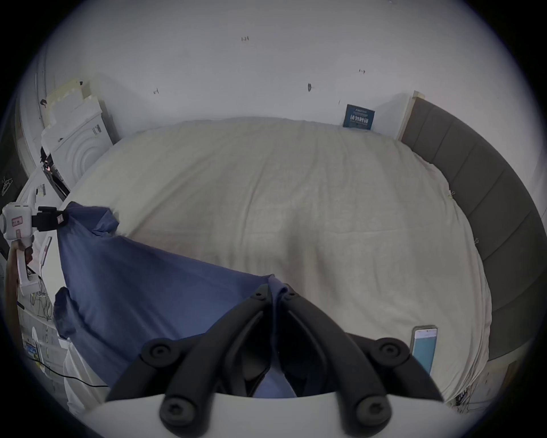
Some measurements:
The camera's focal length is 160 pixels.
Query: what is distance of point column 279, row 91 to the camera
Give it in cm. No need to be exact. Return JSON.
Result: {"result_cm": 70}
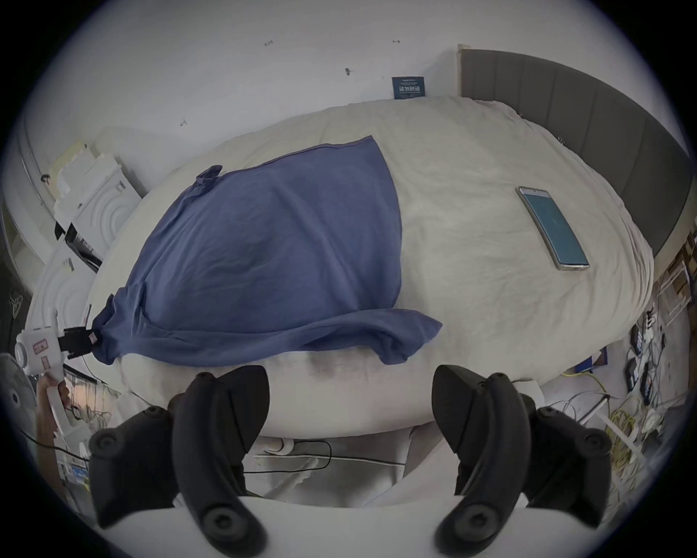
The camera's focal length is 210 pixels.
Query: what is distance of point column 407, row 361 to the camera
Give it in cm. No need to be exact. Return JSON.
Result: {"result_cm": 17}
